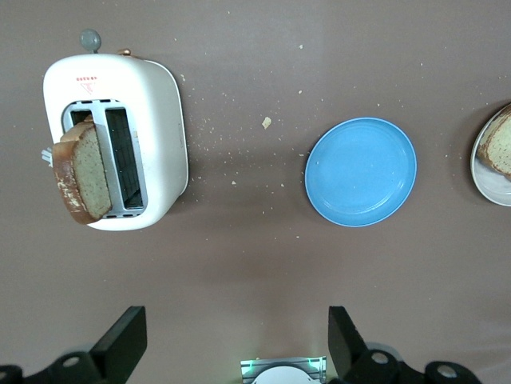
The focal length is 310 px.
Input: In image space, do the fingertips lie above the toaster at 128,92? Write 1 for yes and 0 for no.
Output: 0.
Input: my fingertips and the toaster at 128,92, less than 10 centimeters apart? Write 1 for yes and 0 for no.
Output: 0
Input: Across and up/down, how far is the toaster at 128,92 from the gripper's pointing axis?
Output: Left: 14.2 centimeters; up: 16.6 centimeters.
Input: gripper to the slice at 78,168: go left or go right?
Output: Left.
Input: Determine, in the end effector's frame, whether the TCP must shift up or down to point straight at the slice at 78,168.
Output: Up.
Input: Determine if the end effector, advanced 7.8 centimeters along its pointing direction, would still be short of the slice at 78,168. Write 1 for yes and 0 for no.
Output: 1
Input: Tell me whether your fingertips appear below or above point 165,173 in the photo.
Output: Below.
